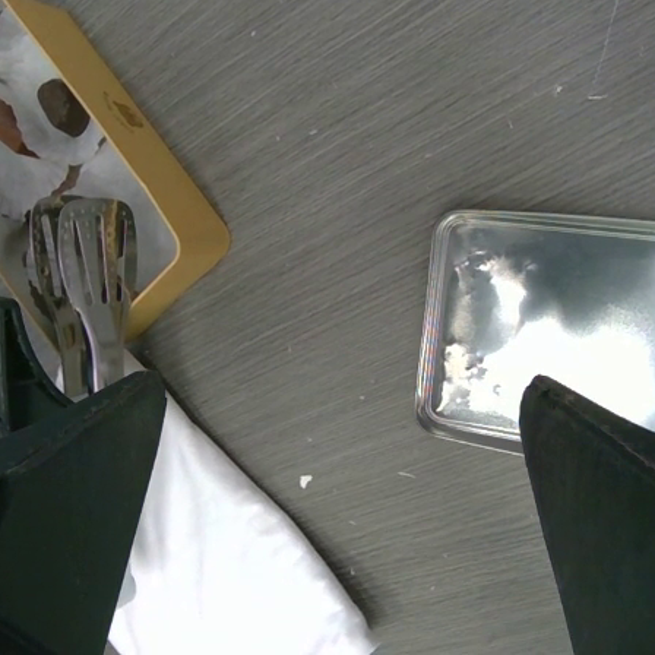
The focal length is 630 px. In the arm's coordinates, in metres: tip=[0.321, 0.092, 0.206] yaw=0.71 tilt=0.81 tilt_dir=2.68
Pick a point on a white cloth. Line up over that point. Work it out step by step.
White cloth: pixel (239, 592)
Going straight down, the gripper lands at: (480, 297)
Offset right in the picture ≈ -0.138 m
Offset up in the picture ≈ -0.188 m
Picture right, in the arm's axes = (cos(yaw), sin(yaw)) = (cos(0.71), sin(0.71)) = (0.758, 0.652)
Picture up, in the arm's axes = (-sin(yaw), cos(yaw)) = (-0.652, 0.758)
Move = offset right × picture right + offset up × picture up = -0.138 × (0.758, 0.652) + (-0.188) × (-0.652, 0.758) = (0.018, -0.232) m
New position = tip + move = (0.321, 0.092) + (0.018, -0.232) = (0.339, -0.140) m
Distance to move = √(0.018² + (-0.232)²) = 0.233 m
Lined up already (within 0.02 m)? 0.233 ≥ 0.02, so no
